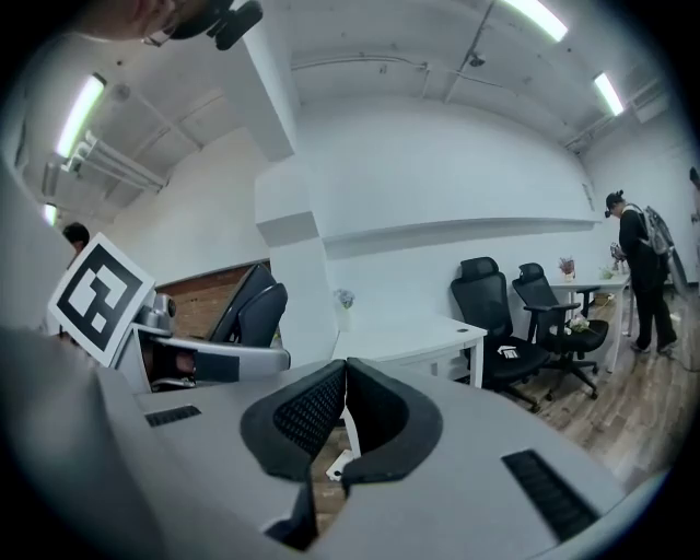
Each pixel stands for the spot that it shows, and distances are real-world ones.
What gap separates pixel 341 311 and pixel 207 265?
1.301 m

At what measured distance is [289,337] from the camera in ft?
3.704

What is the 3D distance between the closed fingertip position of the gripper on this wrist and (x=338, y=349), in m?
0.840

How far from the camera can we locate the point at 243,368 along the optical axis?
11.0cm

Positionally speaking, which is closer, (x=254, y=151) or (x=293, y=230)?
(x=293, y=230)

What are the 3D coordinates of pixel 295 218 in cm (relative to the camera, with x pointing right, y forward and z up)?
(-35.2, 103.5, 39.3)

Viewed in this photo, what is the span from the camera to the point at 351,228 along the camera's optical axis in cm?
118.5

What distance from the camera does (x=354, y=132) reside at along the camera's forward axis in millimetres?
1229

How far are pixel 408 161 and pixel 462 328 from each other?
1354 mm

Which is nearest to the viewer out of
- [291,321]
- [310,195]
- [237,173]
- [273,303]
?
[273,303]

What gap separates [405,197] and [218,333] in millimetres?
1377

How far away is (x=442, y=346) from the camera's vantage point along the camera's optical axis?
0.706 m

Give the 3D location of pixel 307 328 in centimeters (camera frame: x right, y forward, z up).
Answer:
(-29.1, 112.6, -36.6)

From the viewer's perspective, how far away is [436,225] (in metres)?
1.290

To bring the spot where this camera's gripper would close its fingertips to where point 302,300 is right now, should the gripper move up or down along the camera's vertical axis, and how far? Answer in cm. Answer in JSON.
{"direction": "down", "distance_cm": 11.1}

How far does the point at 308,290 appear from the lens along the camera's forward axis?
1143 mm

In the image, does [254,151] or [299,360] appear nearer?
[299,360]

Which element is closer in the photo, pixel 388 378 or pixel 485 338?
pixel 388 378

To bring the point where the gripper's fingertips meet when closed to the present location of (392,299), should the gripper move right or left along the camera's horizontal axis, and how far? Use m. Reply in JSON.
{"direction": "right", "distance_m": 0.358}

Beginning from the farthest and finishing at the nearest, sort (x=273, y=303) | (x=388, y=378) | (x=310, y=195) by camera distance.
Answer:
(x=310, y=195) > (x=273, y=303) > (x=388, y=378)

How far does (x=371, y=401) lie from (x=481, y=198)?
5.873ft

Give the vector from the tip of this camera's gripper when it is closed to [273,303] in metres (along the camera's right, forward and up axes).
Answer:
(-0.075, 0.065, 0.024)

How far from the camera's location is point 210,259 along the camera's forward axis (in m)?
1.245

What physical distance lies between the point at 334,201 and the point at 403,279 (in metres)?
0.826

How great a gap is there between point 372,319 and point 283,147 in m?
1.483

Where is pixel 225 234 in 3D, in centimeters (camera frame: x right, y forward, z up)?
(-109.6, 125.1, 38.0)

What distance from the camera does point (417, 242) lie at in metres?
1.326
